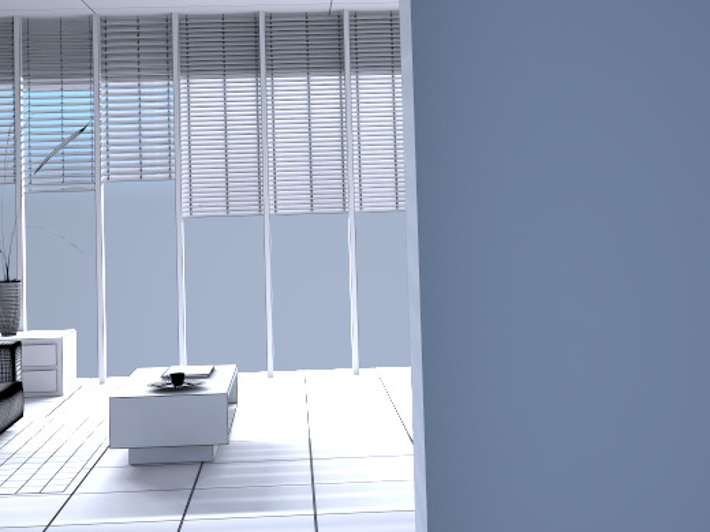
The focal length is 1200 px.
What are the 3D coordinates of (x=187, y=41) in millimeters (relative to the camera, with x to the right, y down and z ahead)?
(-1411, -1889, 10007)

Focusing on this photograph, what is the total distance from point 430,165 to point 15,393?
4.78 m

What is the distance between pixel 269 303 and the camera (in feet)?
33.0

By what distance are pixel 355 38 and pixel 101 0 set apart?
2.18 m

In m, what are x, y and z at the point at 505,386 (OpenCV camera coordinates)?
(0.48, 0.38, 3.90)

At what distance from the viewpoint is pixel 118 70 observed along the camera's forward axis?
10015mm

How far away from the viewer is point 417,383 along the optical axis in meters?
3.69

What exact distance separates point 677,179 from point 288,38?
6.57m

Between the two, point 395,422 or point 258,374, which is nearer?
point 395,422

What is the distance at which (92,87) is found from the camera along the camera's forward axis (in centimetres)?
1001

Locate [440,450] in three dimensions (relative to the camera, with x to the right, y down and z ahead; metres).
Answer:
(0.27, 0.58, 3.90)

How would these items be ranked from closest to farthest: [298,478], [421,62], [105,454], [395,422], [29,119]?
[421,62]
[298,478]
[105,454]
[395,422]
[29,119]

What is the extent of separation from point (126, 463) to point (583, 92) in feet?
13.1

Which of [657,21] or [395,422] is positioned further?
[395,422]

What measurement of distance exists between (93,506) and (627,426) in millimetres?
2971

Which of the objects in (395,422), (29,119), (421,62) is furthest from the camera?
(29,119)

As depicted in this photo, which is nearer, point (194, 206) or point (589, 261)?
point (589, 261)

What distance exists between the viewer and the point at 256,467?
21.9 ft

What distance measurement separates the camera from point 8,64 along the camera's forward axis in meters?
10.2

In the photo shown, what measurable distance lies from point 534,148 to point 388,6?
6.27 meters

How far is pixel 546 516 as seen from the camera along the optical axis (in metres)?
3.93

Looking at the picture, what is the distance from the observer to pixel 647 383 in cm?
393

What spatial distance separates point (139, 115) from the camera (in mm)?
10026
